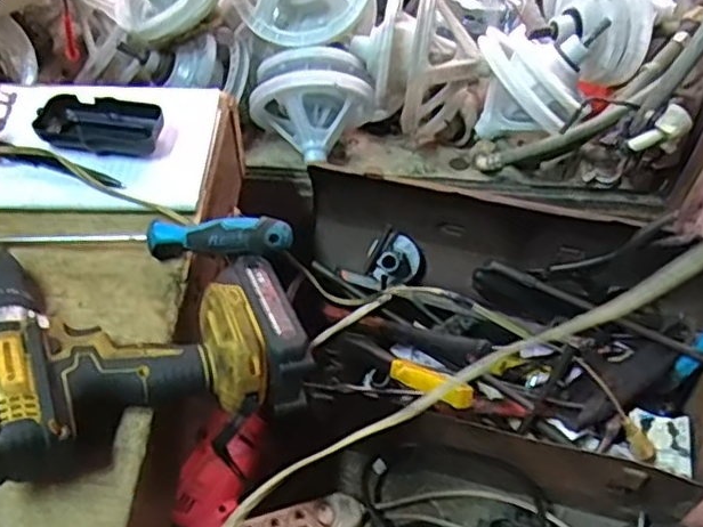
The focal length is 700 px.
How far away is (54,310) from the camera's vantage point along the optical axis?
1.754 ft

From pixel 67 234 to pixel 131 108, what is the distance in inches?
5.19

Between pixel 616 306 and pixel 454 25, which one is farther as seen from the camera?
pixel 454 25

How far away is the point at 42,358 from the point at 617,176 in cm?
62.5

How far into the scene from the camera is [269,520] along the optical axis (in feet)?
2.401

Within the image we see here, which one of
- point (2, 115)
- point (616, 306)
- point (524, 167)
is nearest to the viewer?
point (616, 306)

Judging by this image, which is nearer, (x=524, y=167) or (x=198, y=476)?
(x=198, y=476)

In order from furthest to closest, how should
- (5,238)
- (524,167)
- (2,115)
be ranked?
(524,167) → (2,115) → (5,238)

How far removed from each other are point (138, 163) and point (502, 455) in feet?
1.512

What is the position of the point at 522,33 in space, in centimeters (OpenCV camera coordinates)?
(19.3, -26.0, 80.7)

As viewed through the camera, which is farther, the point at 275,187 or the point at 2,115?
the point at 275,187

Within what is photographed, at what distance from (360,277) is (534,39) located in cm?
34.2

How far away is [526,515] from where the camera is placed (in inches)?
28.79

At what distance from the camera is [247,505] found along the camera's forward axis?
0.377 meters

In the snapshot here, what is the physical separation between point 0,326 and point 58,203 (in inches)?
6.45

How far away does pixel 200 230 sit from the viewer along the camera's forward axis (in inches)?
21.60

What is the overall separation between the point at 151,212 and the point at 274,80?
0.877 ft

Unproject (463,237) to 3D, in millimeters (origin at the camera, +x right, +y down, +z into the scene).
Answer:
(129, -29, 809)

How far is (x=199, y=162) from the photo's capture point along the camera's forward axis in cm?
62.2

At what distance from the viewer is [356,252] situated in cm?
83.4

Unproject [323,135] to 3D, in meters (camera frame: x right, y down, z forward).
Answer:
(-0.032, -0.146, 0.807)

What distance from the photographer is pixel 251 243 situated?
1.767 feet

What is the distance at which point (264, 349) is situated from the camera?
0.475m
